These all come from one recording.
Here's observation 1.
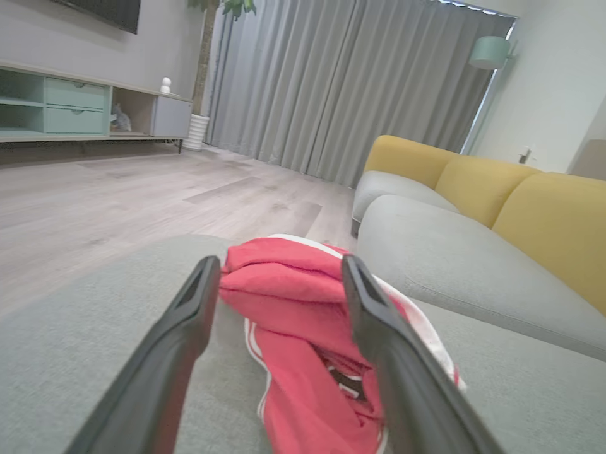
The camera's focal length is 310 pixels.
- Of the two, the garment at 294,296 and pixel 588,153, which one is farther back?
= pixel 588,153
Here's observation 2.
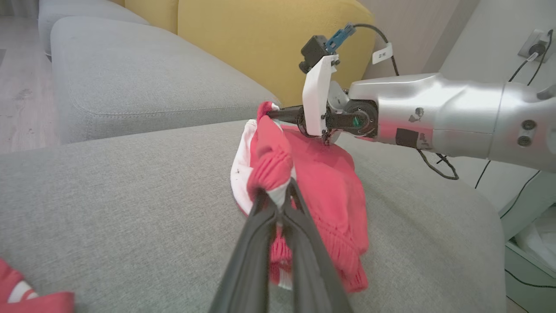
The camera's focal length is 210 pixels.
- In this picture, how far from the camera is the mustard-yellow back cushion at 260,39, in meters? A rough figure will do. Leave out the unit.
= 0.8
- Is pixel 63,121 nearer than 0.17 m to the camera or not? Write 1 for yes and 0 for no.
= 0
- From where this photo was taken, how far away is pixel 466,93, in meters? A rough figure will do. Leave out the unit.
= 0.2
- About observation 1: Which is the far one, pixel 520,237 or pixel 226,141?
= pixel 226,141
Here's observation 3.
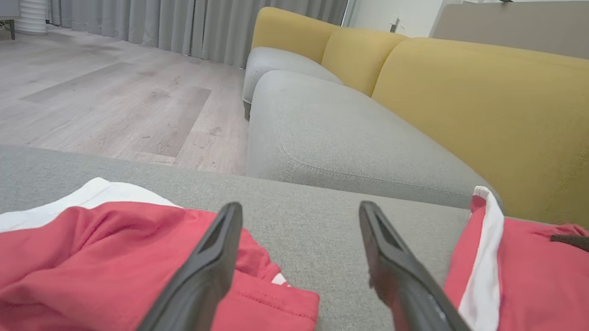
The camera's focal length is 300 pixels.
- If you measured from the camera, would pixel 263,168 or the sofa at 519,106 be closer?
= pixel 263,168
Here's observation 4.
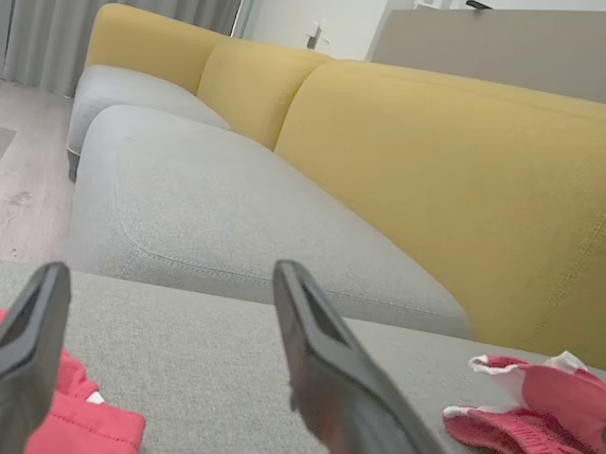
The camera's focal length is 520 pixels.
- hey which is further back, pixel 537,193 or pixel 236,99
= pixel 236,99
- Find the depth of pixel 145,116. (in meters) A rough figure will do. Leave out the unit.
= 1.3
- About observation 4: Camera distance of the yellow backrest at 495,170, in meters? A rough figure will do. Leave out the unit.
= 0.9
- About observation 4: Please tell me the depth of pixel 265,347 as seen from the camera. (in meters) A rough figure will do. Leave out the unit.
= 0.4
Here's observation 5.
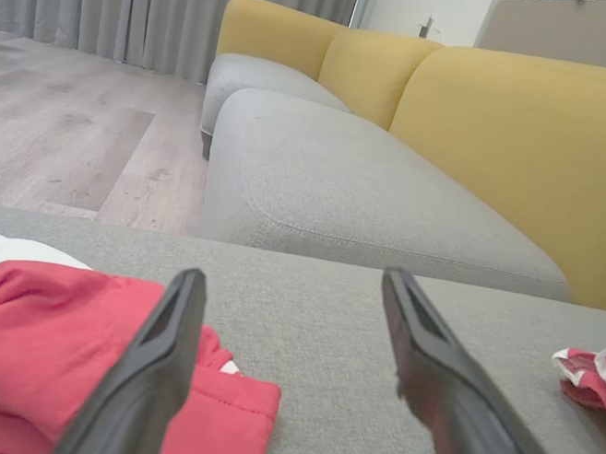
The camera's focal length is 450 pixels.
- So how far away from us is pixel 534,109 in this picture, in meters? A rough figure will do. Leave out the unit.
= 1.0
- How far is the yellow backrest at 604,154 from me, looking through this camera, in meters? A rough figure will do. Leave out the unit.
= 0.8
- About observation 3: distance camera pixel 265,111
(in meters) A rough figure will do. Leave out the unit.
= 0.9
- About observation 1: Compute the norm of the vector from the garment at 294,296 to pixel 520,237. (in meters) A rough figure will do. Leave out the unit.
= 1.4
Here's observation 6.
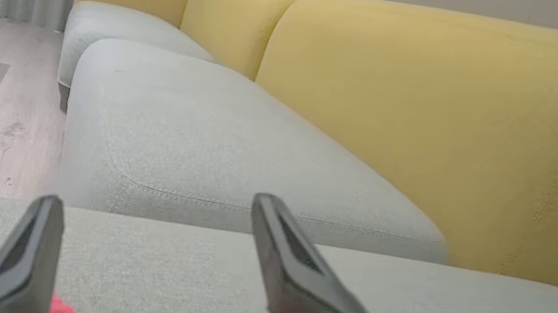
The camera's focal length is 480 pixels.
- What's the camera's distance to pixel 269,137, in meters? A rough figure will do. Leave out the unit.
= 0.9
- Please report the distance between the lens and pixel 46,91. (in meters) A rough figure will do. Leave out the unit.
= 1.8
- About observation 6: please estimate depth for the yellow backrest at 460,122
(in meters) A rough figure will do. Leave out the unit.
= 0.9
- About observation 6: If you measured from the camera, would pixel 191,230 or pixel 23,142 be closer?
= pixel 191,230
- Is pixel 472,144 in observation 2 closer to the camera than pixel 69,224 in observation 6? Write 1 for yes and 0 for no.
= 1
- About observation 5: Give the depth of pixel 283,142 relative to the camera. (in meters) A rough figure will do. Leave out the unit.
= 0.9
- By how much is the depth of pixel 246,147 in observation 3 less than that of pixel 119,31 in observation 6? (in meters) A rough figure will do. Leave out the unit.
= 0.3
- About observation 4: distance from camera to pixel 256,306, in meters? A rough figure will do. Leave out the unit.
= 0.5
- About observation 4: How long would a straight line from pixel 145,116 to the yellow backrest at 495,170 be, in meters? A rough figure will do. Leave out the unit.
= 0.8
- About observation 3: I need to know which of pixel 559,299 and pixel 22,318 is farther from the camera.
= pixel 559,299
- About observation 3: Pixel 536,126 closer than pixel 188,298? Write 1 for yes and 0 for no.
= 0
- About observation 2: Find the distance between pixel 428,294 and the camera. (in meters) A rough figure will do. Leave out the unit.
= 0.2
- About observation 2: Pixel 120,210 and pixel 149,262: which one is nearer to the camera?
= pixel 149,262
